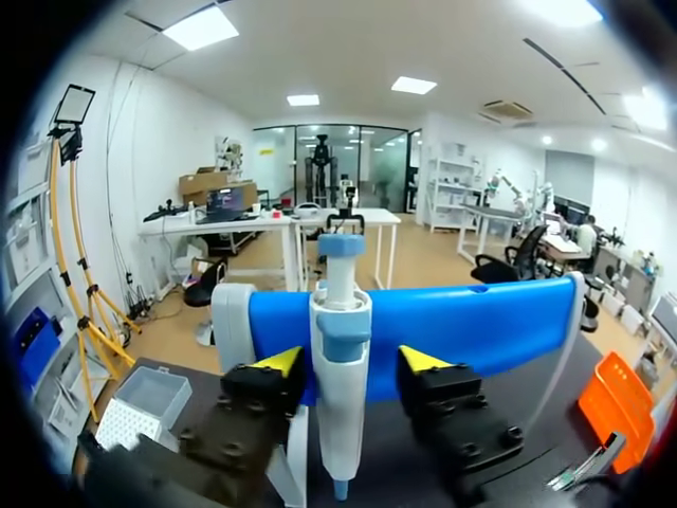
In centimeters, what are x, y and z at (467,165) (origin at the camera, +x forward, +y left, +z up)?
(381.6, -238.3, 203.0)

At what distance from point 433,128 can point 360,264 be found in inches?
126.81

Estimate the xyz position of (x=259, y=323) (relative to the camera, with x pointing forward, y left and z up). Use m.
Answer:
(0.103, 0.045, -0.029)

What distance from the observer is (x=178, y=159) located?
6.855 feet

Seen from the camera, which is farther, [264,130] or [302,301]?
[264,130]

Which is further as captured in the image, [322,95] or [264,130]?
[264,130]

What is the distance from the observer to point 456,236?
398.0 cm

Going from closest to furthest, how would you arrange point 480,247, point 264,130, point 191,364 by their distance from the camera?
point 191,364
point 480,247
point 264,130

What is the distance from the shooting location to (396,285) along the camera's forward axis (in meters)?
2.247

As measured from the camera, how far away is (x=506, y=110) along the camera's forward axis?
243.6cm

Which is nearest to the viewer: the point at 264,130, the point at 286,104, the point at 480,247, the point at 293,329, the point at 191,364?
the point at 293,329

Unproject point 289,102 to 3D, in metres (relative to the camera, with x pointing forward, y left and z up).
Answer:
(3.537, 1.225, 3.289)

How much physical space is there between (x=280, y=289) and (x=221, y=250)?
1.370 meters

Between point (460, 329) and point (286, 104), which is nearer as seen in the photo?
point (460, 329)

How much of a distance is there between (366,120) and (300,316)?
585.7 centimetres

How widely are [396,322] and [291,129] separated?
5.957 metres

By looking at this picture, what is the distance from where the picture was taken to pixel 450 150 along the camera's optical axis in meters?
3.771

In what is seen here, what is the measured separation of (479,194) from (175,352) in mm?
5430

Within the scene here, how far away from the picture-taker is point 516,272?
1.157 metres

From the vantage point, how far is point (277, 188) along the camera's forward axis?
17.374 ft

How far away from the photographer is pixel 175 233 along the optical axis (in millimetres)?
1412

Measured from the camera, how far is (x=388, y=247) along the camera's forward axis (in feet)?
10.864

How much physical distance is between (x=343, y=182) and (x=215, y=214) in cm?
114.3
